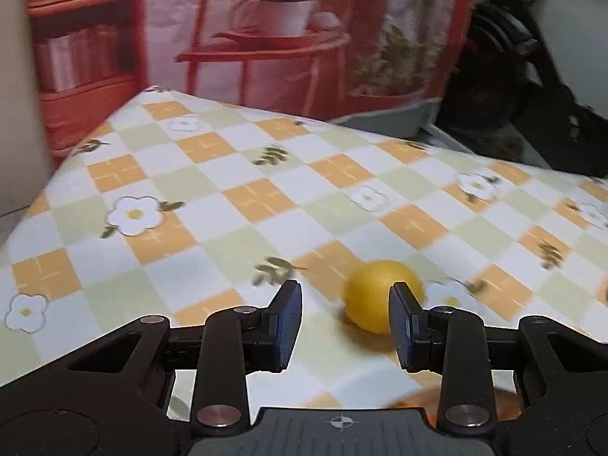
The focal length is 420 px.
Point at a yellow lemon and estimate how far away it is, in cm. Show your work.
Position in the image: (368, 287)
Endpoints: (352, 321), (407, 267)
Apparent size = √((407 − 352)² + (321 − 267)²) = 77 px
Real size ≈ 5.6 cm
Distance from the camera = focal length × real size / apparent size = 420 × 5.6 / 77 = 30.5 cm
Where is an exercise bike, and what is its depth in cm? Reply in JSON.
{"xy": [493, 91], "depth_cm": 139.4}
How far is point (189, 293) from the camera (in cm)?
30.2
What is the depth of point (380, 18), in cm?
104.9
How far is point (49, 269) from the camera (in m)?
0.28
